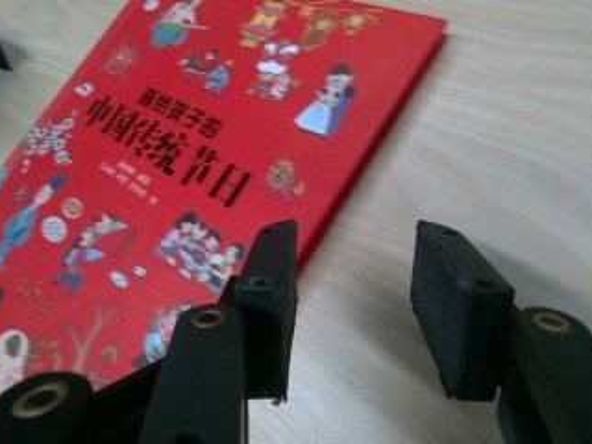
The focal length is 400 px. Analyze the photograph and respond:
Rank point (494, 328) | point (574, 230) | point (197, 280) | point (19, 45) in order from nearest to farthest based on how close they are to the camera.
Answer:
point (494, 328) < point (574, 230) < point (197, 280) < point (19, 45)

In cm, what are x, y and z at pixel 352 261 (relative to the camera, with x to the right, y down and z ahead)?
(1.9, 1.3, 13.5)

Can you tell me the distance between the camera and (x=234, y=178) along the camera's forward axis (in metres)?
0.152

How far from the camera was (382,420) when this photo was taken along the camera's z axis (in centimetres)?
11.3

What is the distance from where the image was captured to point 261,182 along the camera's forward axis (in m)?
0.147

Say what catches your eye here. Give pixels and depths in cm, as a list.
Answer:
- book (202,119): 17.0 cm

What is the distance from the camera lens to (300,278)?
5.52 inches

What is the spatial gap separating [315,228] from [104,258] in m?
0.089

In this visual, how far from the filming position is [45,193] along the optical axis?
0.635ft

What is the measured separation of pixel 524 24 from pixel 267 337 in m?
0.145

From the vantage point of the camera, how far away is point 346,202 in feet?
0.471

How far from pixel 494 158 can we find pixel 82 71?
208 millimetres

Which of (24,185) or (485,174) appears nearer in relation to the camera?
(485,174)

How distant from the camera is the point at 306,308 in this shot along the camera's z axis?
0.444ft

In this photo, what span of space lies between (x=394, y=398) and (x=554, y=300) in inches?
2.07

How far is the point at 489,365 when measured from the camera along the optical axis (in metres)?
0.070

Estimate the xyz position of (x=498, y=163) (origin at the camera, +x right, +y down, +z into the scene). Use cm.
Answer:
(6.6, -1.9, 12.7)

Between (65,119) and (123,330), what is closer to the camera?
(123,330)
